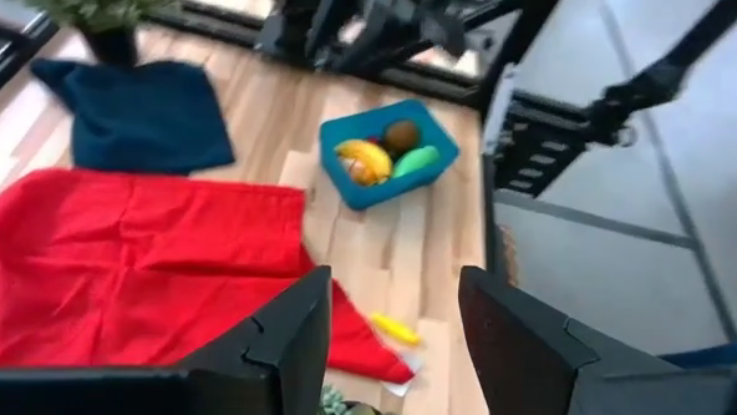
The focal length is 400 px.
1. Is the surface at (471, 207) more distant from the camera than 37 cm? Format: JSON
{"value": true}
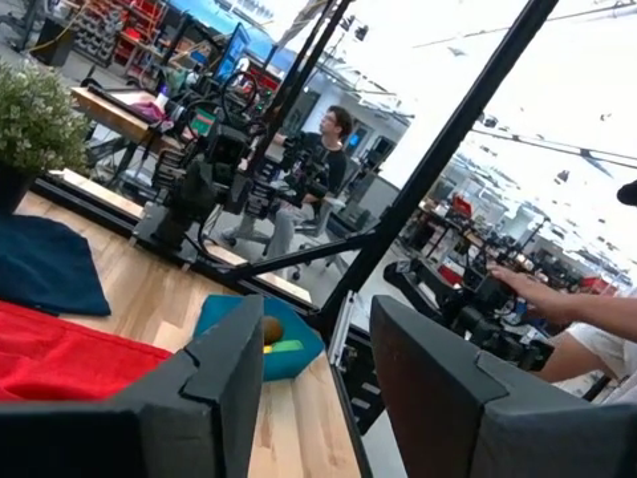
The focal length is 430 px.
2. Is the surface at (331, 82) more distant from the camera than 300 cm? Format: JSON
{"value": true}
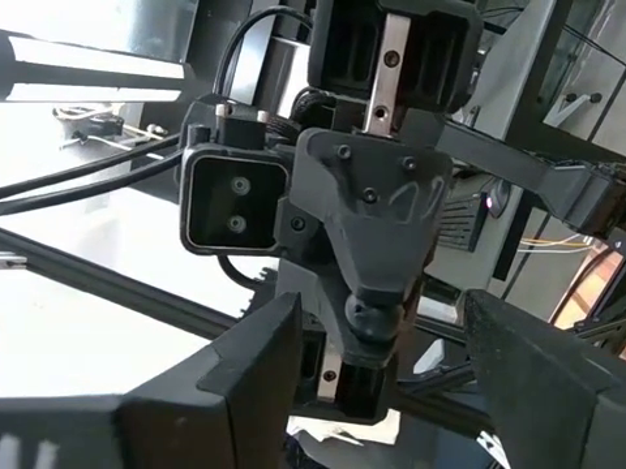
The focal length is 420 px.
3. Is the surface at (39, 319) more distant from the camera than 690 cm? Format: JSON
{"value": false}
